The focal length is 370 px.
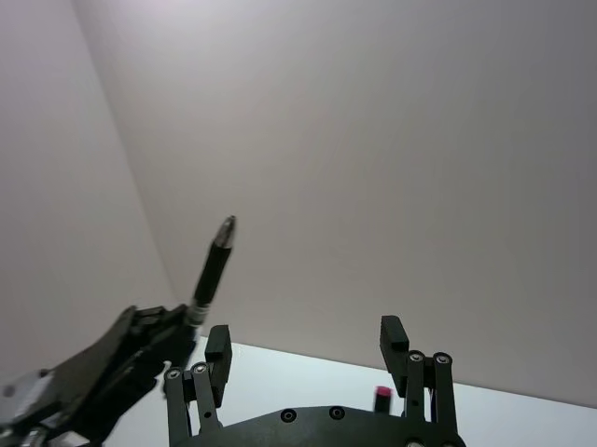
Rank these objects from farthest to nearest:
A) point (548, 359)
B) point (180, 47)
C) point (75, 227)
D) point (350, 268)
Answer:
point (75, 227) > point (180, 47) > point (350, 268) > point (548, 359)

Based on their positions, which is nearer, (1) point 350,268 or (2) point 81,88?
(1) point 350,268

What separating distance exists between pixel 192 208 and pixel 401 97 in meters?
0.504

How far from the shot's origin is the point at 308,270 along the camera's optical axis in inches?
25.09

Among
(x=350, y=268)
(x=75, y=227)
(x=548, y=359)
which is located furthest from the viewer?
(x=75, y=227)

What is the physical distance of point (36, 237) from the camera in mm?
663

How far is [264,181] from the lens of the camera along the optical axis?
2.066 ft

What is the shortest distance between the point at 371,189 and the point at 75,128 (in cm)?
59.7

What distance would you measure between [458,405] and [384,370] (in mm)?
133

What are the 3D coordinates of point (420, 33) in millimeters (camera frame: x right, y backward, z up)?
(137, -406, 213)

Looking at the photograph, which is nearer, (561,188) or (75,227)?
(561,188)

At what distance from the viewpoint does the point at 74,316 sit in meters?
0.723

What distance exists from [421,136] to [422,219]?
0.107 m

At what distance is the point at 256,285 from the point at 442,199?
415 mm

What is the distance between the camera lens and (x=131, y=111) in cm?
80.6

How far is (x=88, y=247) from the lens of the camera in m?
0.744

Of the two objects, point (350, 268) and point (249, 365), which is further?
point (249, 365)

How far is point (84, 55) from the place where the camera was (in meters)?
0.724

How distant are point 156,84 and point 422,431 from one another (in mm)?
765

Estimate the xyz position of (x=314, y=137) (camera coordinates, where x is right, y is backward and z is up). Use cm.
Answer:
(2.6, -53.9, 12.7)

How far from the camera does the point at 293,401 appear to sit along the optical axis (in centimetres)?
59.7

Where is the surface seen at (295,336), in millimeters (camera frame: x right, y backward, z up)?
(-3, -714, -220)

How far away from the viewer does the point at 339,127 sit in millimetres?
510
